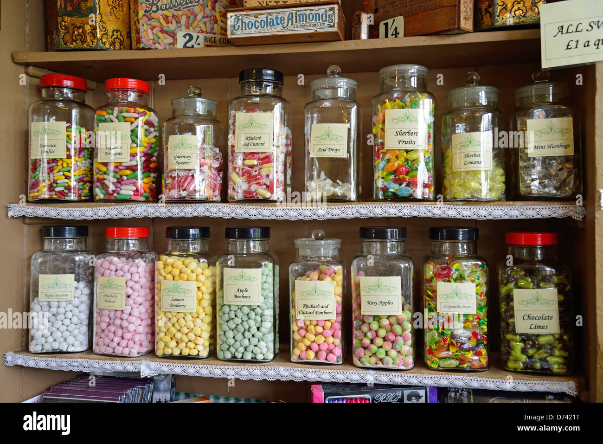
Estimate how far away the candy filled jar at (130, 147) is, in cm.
123.2
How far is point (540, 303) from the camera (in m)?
1.06
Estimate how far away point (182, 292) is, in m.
1.18
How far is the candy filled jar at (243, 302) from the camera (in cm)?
115.3
